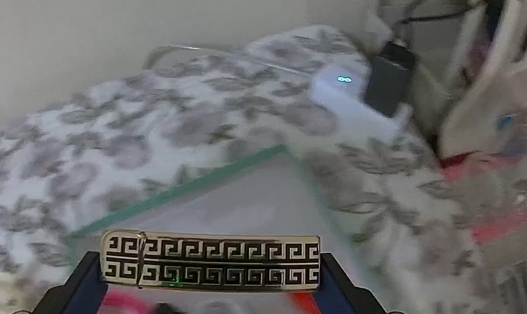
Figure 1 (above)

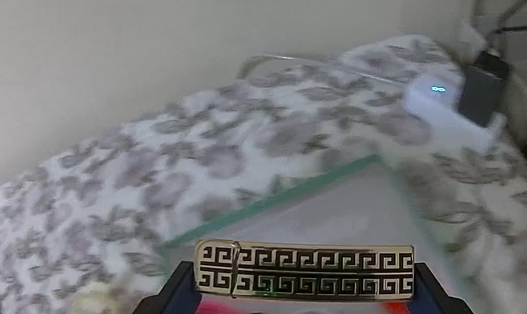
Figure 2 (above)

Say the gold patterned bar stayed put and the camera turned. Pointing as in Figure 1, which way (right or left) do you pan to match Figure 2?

left

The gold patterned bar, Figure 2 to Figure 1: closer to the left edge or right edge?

left edge

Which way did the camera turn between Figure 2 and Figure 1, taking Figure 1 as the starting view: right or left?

left

